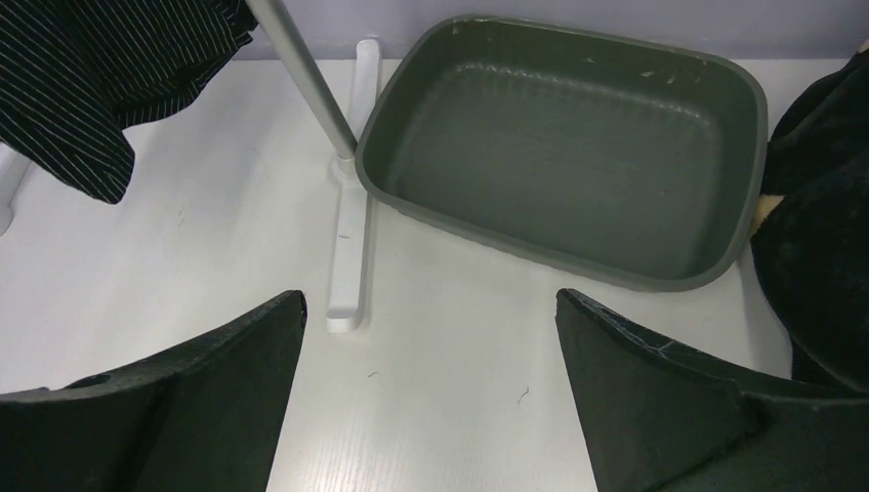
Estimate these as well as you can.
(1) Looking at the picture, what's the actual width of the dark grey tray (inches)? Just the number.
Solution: 14.0
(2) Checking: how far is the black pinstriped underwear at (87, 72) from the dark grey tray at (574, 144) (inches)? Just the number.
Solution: 16.5
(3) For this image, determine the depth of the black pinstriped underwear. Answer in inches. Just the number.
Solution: 10.5
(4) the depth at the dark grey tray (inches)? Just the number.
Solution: 18.7
